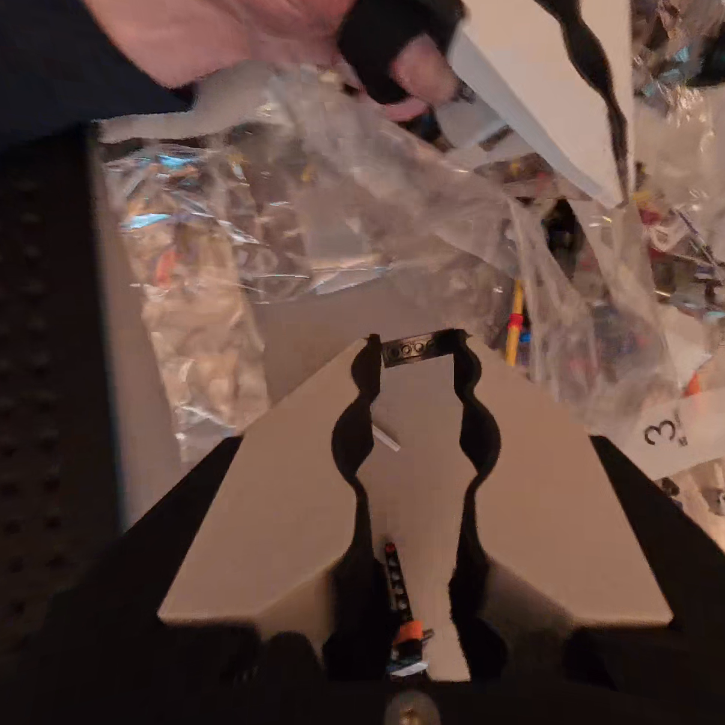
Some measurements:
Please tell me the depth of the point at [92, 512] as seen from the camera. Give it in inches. 11.5 in.
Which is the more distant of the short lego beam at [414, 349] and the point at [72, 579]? Probably the point at [72, 579].
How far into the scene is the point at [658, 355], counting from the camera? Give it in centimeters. Looks like 16.6 cm.
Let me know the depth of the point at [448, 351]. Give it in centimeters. Depth: 14.6 cm.
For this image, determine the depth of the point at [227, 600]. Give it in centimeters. Roughly 6.6 cm.
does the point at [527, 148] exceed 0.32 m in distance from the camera nope
